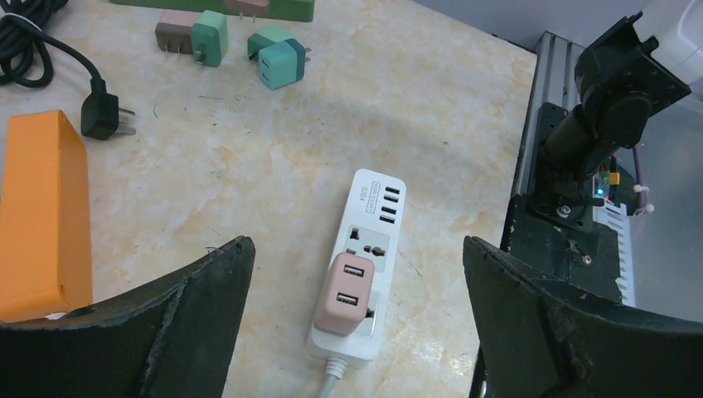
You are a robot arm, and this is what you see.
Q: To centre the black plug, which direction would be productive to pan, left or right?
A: left
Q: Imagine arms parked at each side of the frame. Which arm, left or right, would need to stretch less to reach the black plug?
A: left
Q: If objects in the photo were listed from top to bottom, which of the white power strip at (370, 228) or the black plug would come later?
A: the white power strip
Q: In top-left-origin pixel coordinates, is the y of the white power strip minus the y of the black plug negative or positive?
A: positive
